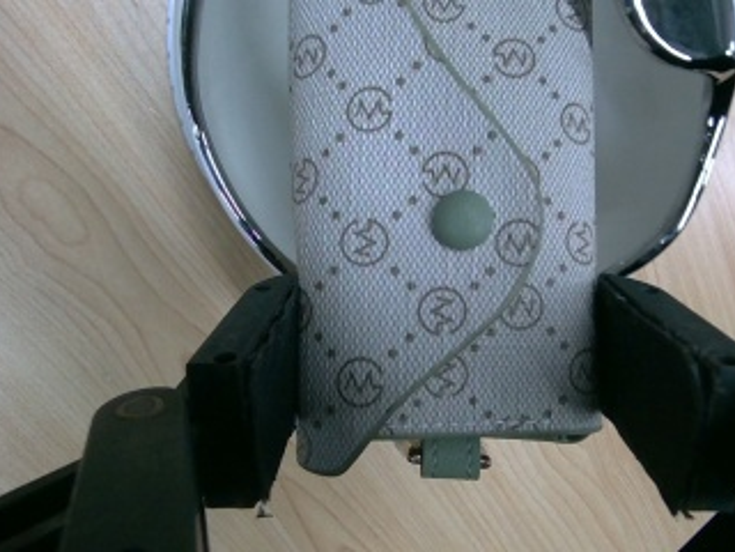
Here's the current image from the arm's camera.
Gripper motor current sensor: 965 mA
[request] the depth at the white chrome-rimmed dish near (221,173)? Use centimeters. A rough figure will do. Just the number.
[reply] 12
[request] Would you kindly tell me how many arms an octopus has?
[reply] An octopus has eight arms.
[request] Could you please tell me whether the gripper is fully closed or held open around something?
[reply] Held open around something
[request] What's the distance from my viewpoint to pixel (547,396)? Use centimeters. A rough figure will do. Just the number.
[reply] 8
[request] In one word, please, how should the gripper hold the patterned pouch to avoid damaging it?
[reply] Gently
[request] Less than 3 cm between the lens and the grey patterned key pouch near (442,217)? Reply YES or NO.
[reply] NO
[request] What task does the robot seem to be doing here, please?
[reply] The gripper seems to be picking up or putting down a patterned pouch over a chrome-rimmed dish.
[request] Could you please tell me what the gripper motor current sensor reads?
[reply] The gripper motor current sensor reads 965 mA.
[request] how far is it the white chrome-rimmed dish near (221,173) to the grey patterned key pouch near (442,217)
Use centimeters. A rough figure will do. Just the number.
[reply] 6
